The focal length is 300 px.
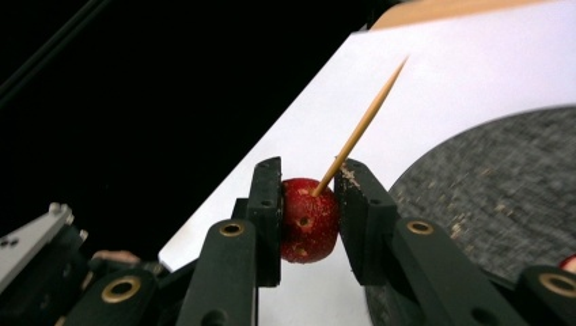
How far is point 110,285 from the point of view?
0.06 m

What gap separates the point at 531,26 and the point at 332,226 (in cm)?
32.7

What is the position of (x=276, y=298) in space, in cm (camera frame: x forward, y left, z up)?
(27.8, 1.0, -12.7)

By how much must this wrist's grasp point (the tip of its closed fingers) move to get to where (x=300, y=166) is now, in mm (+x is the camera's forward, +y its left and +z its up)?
(278, -10, 5)

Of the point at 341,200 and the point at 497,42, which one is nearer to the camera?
the point at 341,200

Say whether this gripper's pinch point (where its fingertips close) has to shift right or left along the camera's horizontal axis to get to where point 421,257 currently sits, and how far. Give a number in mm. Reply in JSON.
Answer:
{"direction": "right", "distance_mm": 18}

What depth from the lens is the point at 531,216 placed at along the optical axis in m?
0.18

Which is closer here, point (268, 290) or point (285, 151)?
point (268, 290)

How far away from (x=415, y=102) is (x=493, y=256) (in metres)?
0.19

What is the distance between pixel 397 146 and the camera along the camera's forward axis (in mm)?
301

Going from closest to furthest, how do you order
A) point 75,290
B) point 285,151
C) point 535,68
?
point 75,290 < point 535,68 < point 285,151

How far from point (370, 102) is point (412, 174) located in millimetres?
167

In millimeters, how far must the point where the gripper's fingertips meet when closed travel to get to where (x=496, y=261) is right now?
143

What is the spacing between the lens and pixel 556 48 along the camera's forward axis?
0.826 feet

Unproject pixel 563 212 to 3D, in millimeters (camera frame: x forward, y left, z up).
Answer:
(169, -160, -28)

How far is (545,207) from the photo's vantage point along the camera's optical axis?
6.94 inches

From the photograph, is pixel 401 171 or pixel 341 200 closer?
pixel 341 200

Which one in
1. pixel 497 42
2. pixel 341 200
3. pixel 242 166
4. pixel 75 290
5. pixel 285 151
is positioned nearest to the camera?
pixel 341 200

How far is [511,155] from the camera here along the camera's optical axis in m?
0.20

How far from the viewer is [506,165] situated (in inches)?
7.97

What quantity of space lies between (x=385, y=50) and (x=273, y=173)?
406 millimetres

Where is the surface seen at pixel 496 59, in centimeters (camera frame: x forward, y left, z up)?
(28.7, -20.6, 10.3)

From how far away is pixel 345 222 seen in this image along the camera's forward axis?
94 millimetres

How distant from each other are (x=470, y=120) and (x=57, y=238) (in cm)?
33.2

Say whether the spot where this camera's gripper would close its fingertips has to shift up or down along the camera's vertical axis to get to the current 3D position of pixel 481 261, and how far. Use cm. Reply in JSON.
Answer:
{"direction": "down", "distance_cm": 5.2}

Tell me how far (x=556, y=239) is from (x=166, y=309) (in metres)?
0.20

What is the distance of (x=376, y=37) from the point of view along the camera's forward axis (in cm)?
47.9
